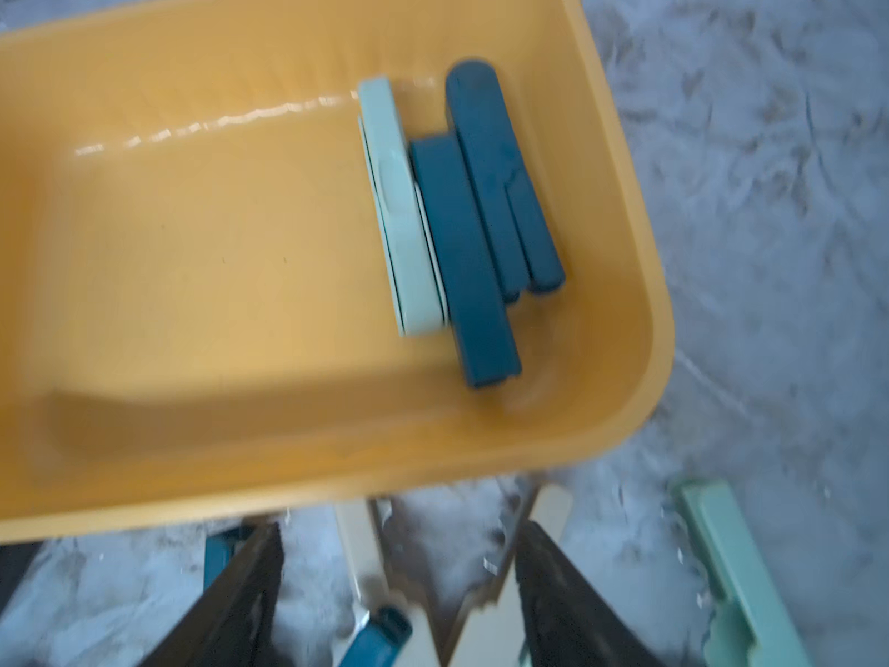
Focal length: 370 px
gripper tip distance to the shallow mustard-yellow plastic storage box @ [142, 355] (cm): 21.6
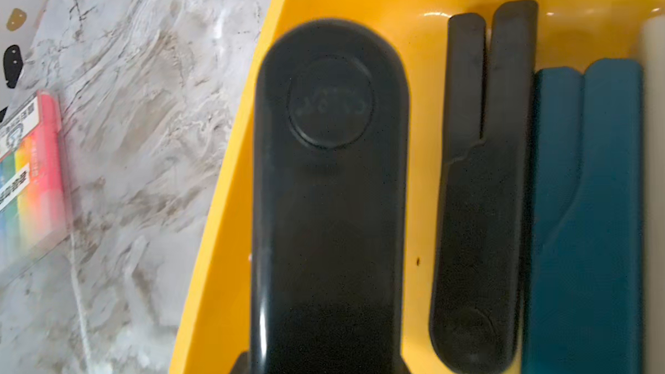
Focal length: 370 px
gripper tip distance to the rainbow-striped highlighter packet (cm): 31.5
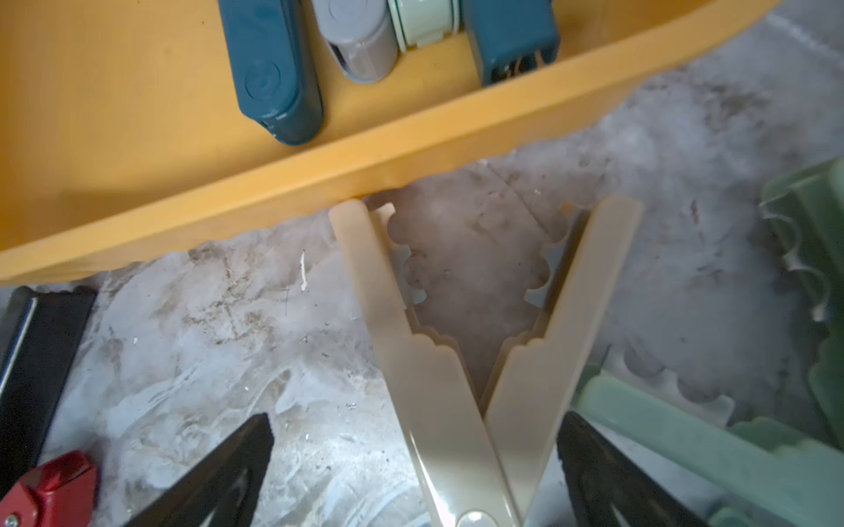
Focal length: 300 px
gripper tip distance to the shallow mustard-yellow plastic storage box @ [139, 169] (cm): 20.5
